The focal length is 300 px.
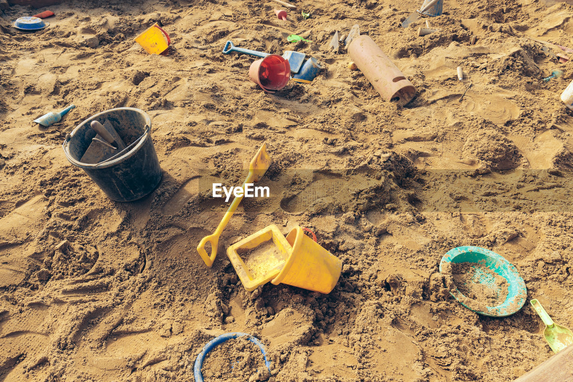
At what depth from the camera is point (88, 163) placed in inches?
89.9

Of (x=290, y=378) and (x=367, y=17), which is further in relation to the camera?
(x=367, y=17)

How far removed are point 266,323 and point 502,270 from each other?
5.66ft

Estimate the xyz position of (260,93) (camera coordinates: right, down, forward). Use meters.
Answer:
(-0.31, -1.17, 3.66)

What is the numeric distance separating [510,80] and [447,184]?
2.00 metres

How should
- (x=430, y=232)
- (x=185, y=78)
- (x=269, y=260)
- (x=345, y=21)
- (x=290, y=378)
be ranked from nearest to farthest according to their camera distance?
(x=290, y=378)
(x=269, y=260)
(x=430, y=232)
(x=185, y=78)
(x=345, y=21)

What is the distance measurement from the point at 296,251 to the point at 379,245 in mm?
931

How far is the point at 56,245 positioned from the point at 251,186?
1.51 m

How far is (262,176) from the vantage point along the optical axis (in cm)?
271

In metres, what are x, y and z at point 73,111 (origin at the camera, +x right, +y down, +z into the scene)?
(-2.42, -0.91, 3.45)

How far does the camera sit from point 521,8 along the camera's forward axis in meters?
5.06

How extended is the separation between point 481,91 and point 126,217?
407 centimetres

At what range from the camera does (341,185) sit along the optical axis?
2.71 metres

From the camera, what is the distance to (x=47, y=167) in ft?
9.18

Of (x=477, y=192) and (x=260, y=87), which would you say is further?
(x=260, y=87)

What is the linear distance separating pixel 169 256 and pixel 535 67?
16.1 ft

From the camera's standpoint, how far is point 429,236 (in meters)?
2.41

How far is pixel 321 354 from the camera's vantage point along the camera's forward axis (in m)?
1.76

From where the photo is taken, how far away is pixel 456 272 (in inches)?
87.8

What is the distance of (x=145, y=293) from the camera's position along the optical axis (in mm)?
2073

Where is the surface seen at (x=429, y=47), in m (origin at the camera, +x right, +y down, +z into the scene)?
(2.05, -2.06, 4.36)

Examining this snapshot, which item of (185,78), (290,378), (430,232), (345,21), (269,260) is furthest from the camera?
(345,21)

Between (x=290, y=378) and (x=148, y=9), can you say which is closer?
(x=290, y=378)
